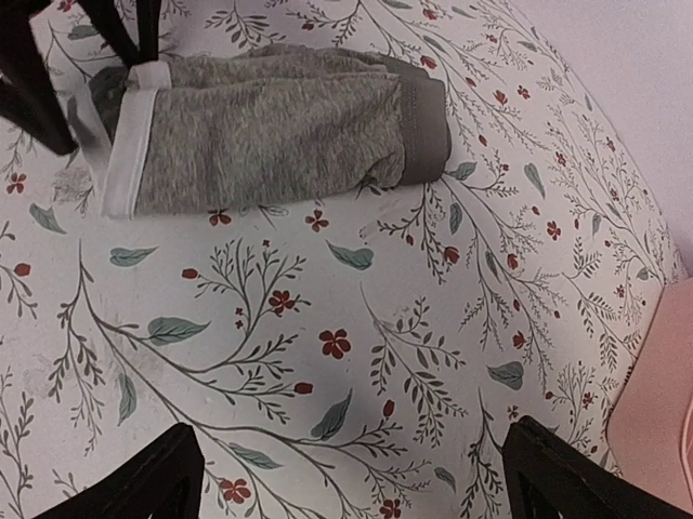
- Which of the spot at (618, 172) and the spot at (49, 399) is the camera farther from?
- The spot at (618, 172)
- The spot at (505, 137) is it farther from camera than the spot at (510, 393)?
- Yes
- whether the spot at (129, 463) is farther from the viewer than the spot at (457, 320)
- No
